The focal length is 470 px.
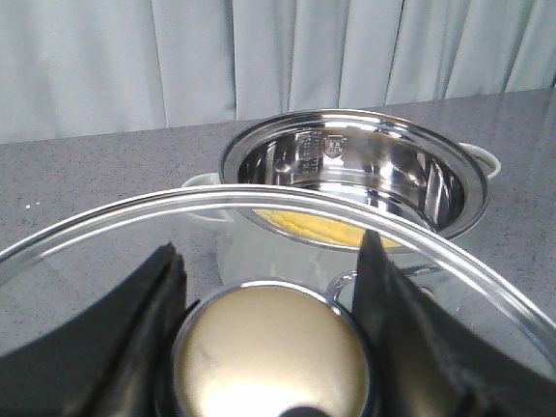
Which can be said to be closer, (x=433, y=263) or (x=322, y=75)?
(x=433, y=263)

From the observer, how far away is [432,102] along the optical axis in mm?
885

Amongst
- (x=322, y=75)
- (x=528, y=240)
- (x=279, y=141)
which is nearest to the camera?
(x=279, y=141)

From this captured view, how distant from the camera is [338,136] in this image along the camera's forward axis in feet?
1.704

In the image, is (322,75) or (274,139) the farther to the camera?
(322,75)

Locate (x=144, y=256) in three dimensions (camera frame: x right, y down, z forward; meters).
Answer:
(-0.145, 0.051, 0.519)

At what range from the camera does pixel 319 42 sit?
2.507 feet

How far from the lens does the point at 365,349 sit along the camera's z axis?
0.330 feet

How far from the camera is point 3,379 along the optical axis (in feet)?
0.218

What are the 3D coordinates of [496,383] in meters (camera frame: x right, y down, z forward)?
(0.032, 0.025, 0.070)

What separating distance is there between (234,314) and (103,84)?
2.259 feet

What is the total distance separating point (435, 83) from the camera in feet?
2.888

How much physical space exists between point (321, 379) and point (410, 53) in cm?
82.5

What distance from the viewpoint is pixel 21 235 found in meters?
0.547

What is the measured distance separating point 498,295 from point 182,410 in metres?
0.132

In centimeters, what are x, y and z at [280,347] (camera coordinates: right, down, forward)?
(0.0, 2.8, 9.6)

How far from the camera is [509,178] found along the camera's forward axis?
0.669 m

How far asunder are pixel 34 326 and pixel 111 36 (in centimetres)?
41.9

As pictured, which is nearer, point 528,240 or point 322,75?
point 528,240

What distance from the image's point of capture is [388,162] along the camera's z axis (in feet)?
1.674

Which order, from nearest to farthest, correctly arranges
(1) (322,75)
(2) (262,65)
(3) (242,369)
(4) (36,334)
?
1. (3) (242,369)
2. (4) (36,334)
3. (2) (262,65)
4. (1) (322,75)

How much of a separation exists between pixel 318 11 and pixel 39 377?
0.746 metres

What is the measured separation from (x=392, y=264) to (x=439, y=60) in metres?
0.838
